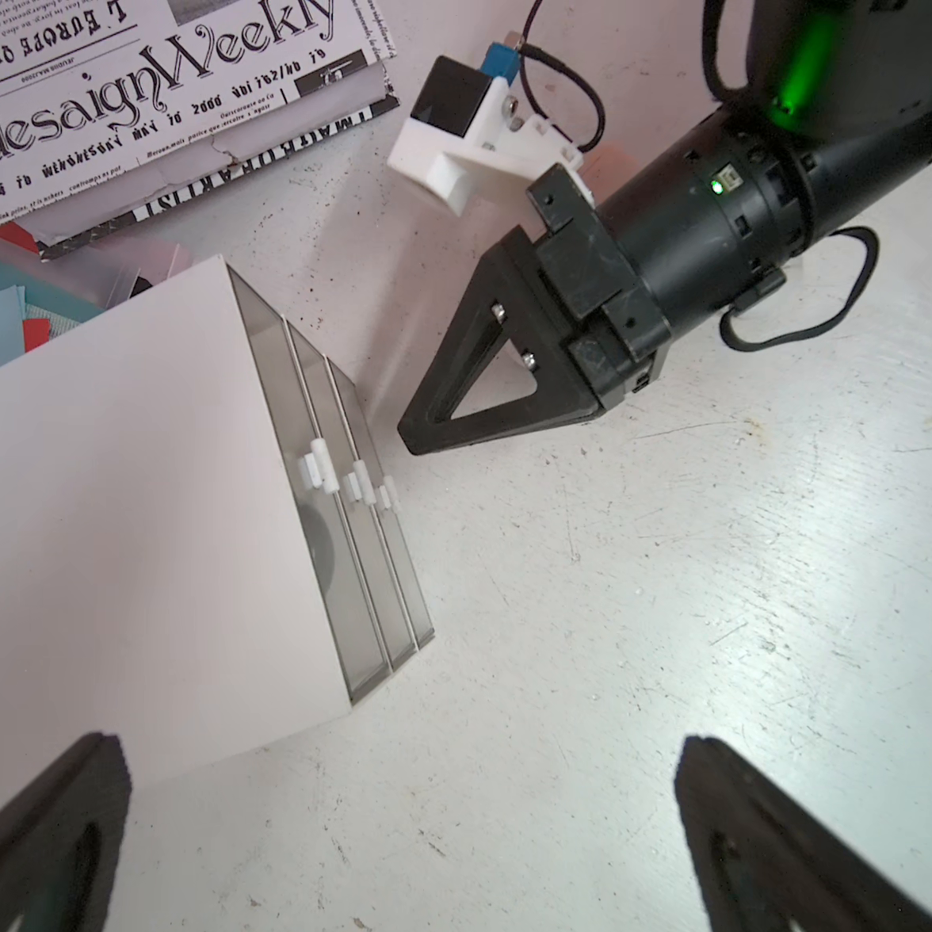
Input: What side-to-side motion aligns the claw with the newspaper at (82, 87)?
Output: Roughly 19.8 centimetres to the left for the newspaper at (82, 87).
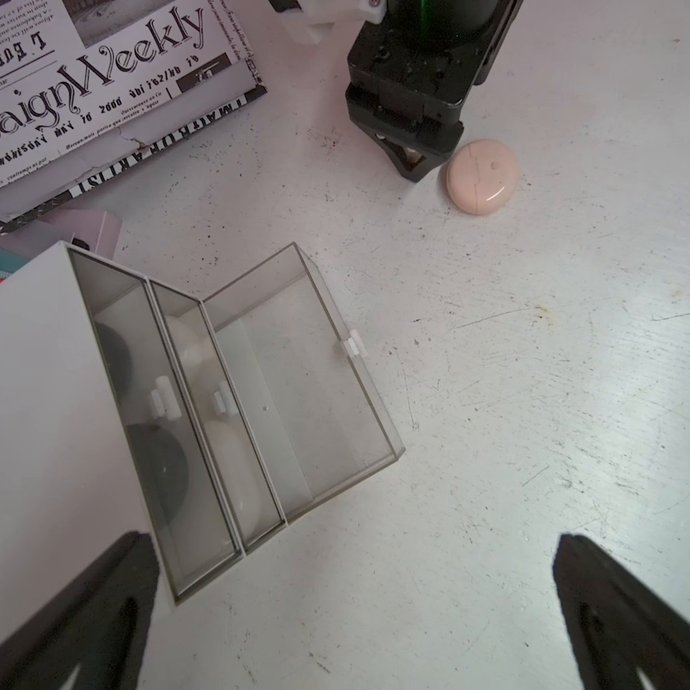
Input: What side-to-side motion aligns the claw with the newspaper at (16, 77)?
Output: Roughly 27.2 centimetres to the left for the newspaper at (16, 77).
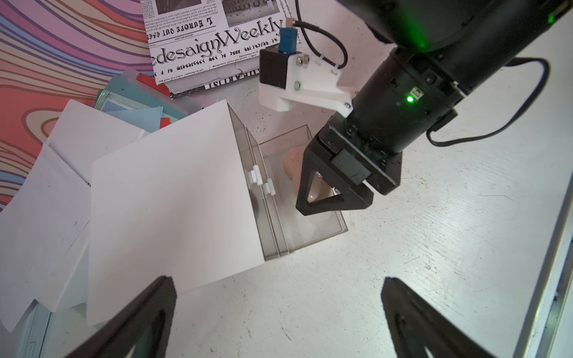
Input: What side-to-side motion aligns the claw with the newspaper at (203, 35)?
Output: Roughly 14.3 centimetres to the left for the newspaper at (203, 35).
